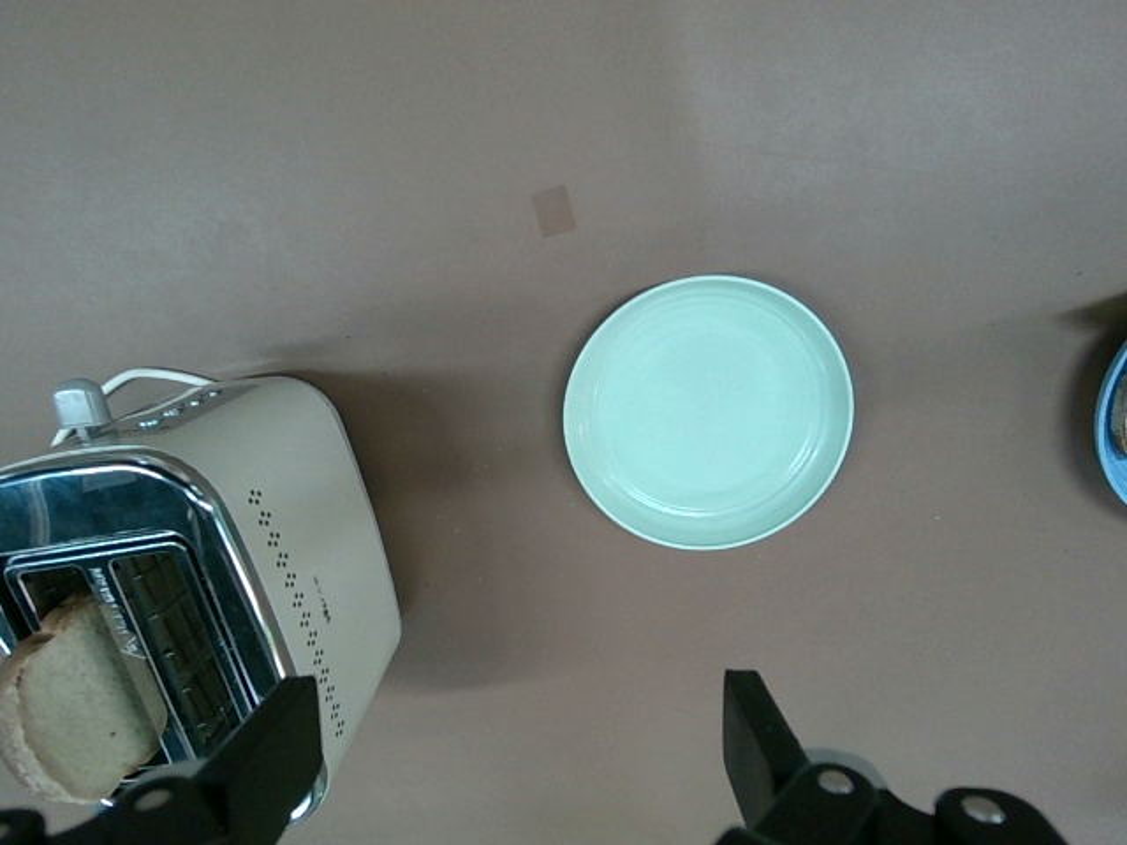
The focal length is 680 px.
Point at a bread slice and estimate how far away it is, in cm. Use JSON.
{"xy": [83, 720], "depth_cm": 36.0}
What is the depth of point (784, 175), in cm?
44.3
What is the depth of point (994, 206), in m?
0.44
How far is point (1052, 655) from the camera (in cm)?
54.6
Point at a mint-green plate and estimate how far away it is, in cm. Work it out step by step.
Location: (710, 396)
Edges: (564, 412), (853, 412)
Apparent size = 853 - 564 = 289 px
True size ≈ 20.1 cm
Distance = focal length * true size / apparent size = 680 * 20.1 / 289 = 47.3 cm
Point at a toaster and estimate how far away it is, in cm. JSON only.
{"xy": [208, 511], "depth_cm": 34.0}
